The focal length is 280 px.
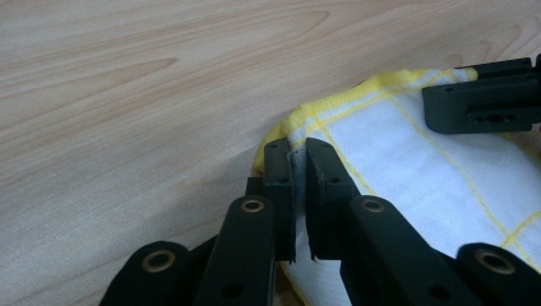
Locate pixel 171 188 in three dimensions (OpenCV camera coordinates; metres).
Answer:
(-0.037, 0.013, 0.103)

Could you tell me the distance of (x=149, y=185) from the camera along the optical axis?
10.1 centimetres

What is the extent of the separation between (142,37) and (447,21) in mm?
200

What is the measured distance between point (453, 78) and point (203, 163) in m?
0.109

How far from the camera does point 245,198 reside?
74 millimetres

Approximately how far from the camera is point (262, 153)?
0.366 feet

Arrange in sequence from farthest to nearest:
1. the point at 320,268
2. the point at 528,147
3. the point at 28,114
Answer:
the point at 528,147, the point at 28,114, the point at 320,268

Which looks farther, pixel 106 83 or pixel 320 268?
pixel 106 83

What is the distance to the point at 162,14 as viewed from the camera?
0.140 metres

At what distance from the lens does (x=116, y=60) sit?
0.122 metres

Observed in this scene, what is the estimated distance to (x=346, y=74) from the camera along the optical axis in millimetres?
149

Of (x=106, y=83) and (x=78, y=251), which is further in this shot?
(x=106, y=83)

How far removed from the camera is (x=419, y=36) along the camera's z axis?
0.179 metres

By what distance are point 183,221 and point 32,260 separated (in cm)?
4.5

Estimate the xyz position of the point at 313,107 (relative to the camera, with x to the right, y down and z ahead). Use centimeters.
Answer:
(1.7, -1.9, 11.4)

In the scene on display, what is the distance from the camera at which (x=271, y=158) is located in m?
0.088

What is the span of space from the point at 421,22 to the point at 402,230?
0.592 ft
